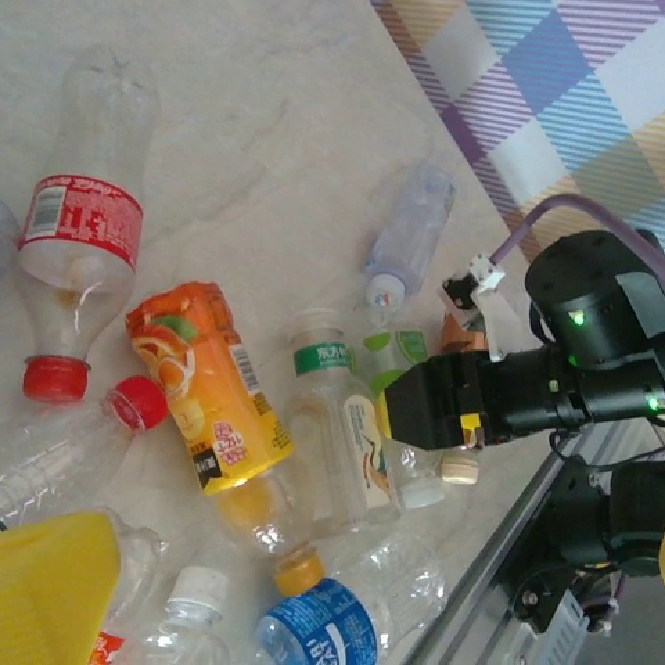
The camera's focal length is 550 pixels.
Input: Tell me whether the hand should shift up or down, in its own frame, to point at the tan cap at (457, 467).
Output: To aim directly at the tan cap at (457, 467), the end effector must shift, in its own frame, down.
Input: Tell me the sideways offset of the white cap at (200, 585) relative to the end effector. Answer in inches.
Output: 4 in left to line up with the white cap at (200, 585).
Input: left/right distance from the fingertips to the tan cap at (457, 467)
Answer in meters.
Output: 0.06 m right.
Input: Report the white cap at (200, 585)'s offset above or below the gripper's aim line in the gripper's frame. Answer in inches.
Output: The up/down move of the end effector in its own frame that lines it up with the white cap at (200, 585) is 8 in down.
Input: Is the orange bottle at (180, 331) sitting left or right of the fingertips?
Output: For the orange bottle at (180, 331), it's left.
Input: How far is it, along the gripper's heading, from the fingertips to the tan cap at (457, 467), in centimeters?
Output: Roughly 31 cm ahead of the tips.
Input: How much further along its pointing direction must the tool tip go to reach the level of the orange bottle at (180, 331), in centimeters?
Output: The orange bottle at (180, 331): 22 cm.
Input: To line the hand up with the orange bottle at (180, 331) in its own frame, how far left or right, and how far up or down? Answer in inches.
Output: Aligning the claw with the orange bottle at (180, 331) in the end effector's frame takes 5 in left and 3 in down.
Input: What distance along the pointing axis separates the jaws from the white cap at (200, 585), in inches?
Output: About 6 in, forward only.
